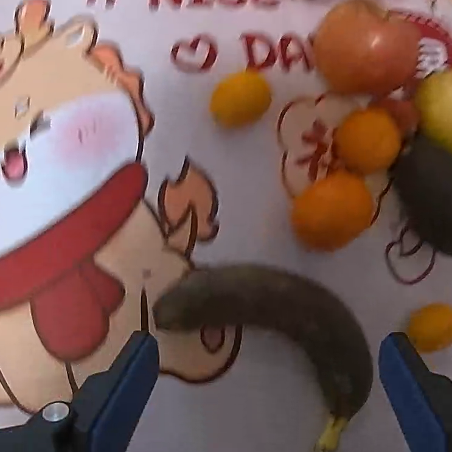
> If the small orange at (x=332, y=212) were slid to the banana at (x=237, y=295), which way would it move in the image, down or up?
A) up B) down
B
> To get to the banana at (x=237, y=295), must the small orange at (x=332, y=212) move right or left in the picture?
A) right B) left
B
> Looking at the gripper camera image, is the small orange at (x=332, y=212) wider than 7.5 centimeters?
A) No B) Yes
A
